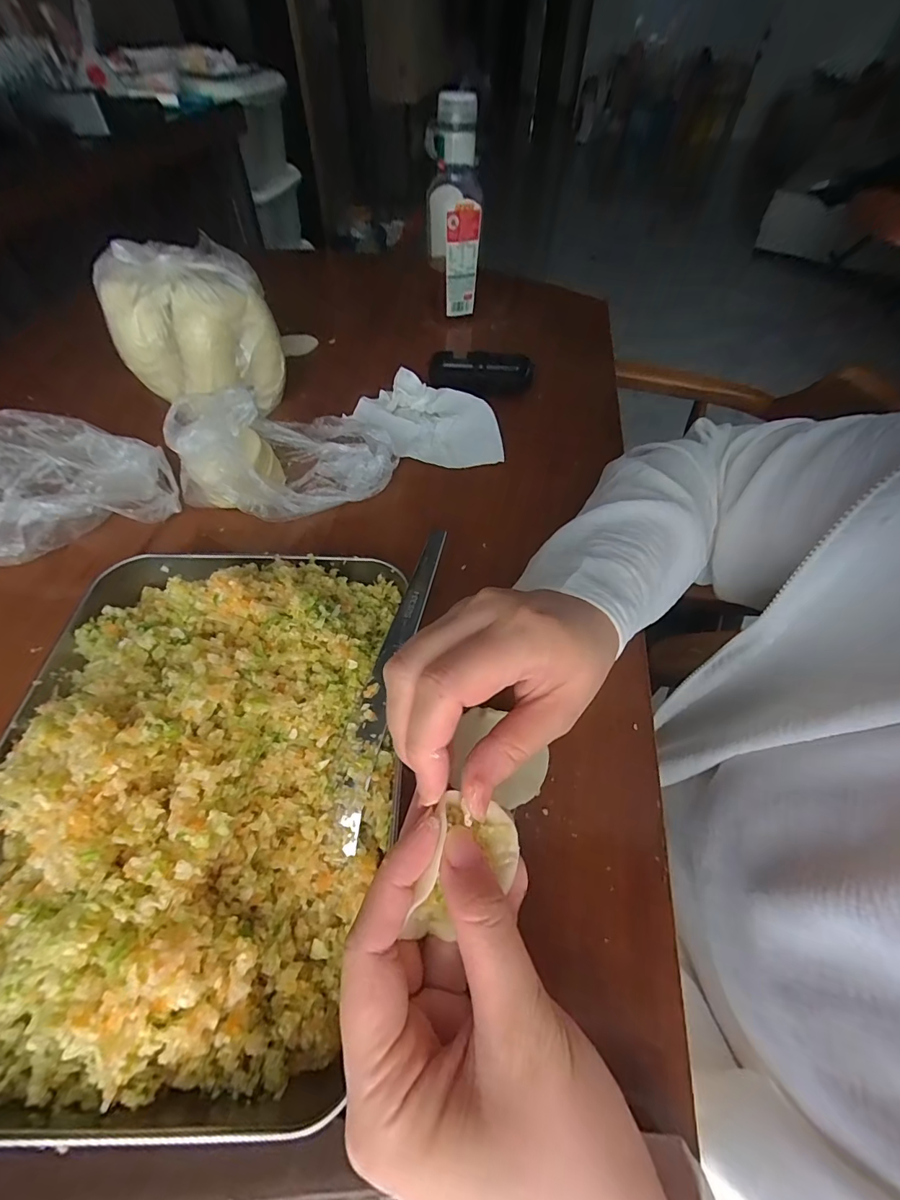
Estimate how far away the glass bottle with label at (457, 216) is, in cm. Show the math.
Endpoints: (452, 89), (455, 317)
Physical span ≈ 27.0 cm
Span in the image = sqrt((455 - 452)^2 + (317 - 89)^2) = 228 px
Focal length ≈ 450 px
Depth = focal length * physical span / span in the image = 450 * 27.0 / 228 = 53.3 cm
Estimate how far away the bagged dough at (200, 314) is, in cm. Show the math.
Endpoints: (105, 324), (276, 324)
Physical span ≈ 16.0 cm
Span in the image = 276 - 105 = 171 px
Depth = focal length * physical span / span in the image = 450 * 16.0 / 171 = 42.1 cm
